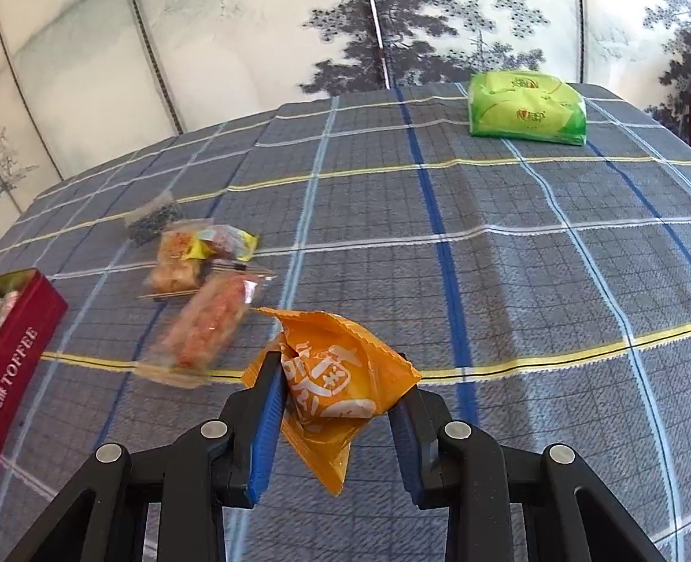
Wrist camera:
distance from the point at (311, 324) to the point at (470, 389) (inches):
3.8
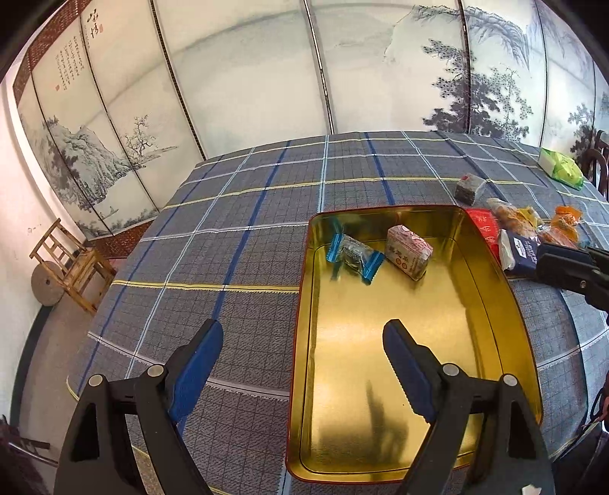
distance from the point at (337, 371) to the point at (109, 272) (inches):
76.0
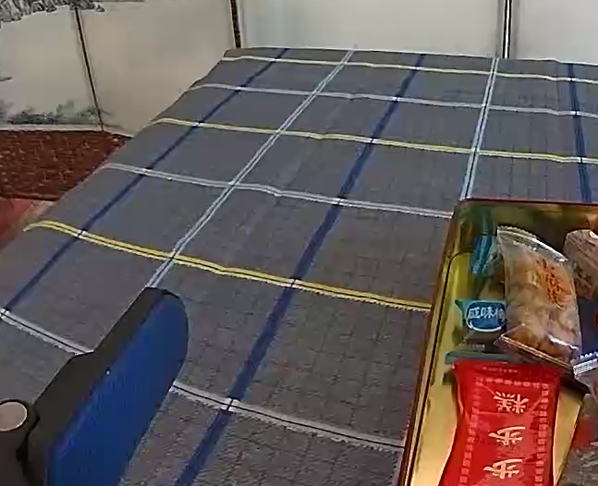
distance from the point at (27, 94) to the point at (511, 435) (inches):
59.4
